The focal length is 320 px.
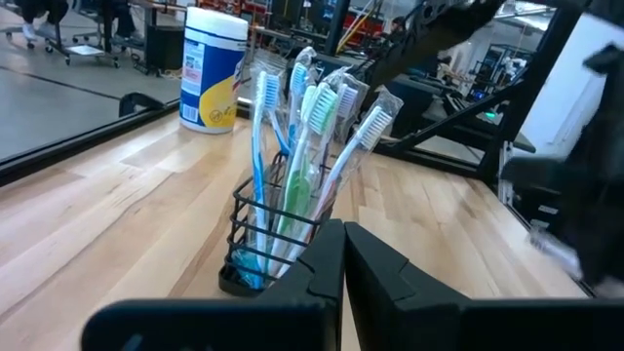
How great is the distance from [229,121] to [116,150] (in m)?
0.215

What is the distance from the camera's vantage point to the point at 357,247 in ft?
0.279

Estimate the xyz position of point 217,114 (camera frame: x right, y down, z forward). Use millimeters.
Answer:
(-183, -120, 594)

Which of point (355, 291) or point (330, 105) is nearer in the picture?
point (355, 291)

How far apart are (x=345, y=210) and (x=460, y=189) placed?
326 mm

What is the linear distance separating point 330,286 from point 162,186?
39.9cm

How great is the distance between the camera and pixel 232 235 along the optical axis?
27.8 centimetres

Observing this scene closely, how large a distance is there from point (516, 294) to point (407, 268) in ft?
1.347

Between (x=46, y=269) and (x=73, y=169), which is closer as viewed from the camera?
(x=46, y=269)

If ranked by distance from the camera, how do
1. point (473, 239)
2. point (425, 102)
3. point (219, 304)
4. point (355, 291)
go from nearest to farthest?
point (219, 304) → point (355, 291) → point (473, 239) → point (425, 102)

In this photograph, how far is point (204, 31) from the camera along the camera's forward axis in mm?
529

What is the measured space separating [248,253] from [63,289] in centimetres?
14.6

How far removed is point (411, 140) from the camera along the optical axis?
2.463 feet

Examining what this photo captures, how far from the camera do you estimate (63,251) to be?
0.922 ft

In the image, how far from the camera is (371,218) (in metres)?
0.468

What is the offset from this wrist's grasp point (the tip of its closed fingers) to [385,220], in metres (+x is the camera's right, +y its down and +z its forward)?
(0.096, 0.045, 0.362)

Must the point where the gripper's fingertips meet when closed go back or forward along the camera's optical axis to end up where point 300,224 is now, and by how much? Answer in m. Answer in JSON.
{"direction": "forward", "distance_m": 0.157}

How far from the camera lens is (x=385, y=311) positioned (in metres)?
0.064

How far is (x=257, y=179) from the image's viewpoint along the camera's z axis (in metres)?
0.278

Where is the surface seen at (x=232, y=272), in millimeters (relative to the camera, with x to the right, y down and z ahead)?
(-78, 90, 299)

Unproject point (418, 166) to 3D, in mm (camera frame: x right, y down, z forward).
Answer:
(241, -28, 732)

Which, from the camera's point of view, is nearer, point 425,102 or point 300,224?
point 300,224

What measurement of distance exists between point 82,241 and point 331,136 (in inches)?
10.03

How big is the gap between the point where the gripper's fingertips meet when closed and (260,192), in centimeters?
17.9

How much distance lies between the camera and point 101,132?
477 mm

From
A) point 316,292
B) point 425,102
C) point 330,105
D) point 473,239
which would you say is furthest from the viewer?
point 425,102

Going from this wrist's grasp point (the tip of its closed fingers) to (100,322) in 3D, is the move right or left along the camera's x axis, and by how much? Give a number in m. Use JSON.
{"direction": "left", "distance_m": 0.034}
